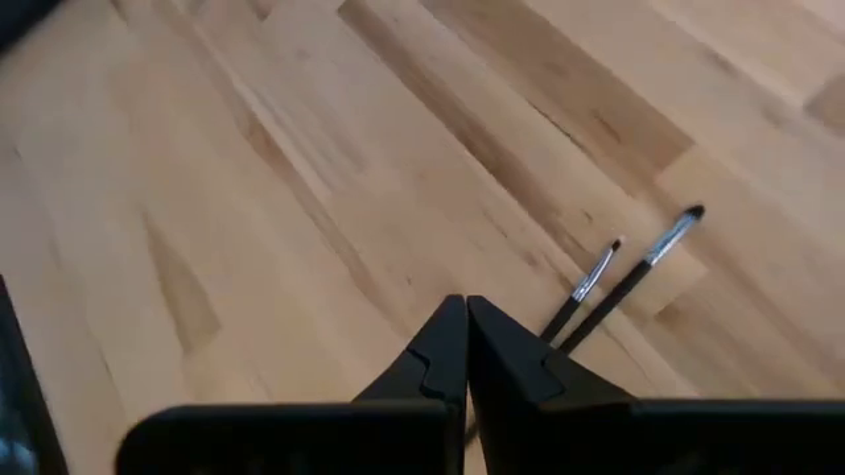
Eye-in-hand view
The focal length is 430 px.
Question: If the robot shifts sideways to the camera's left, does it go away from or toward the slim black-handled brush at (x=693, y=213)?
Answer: Away from

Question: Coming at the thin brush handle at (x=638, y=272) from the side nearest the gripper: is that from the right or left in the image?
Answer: Left

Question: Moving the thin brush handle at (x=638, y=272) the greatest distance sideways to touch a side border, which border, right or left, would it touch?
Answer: Left

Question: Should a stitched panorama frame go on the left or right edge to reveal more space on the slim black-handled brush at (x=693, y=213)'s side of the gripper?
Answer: Right

